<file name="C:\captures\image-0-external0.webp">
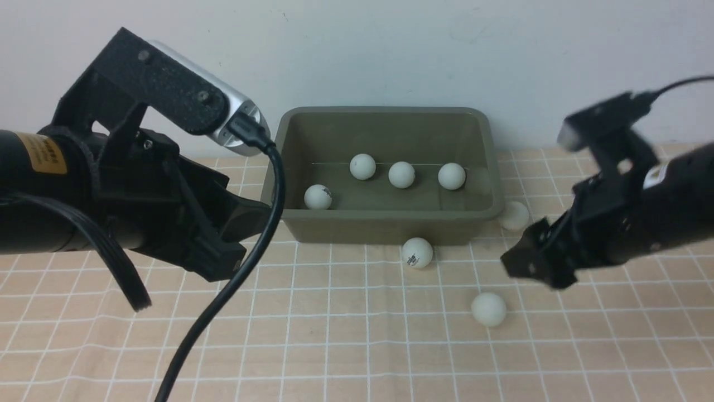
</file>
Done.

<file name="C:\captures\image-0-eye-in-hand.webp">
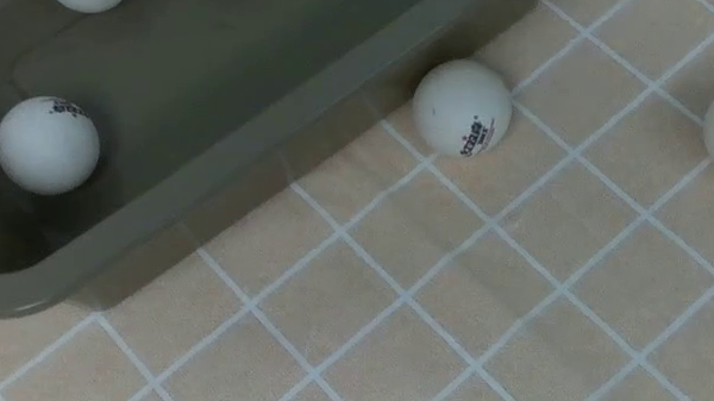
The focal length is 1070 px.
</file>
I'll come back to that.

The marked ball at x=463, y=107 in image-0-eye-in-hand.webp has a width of forty millimetres.
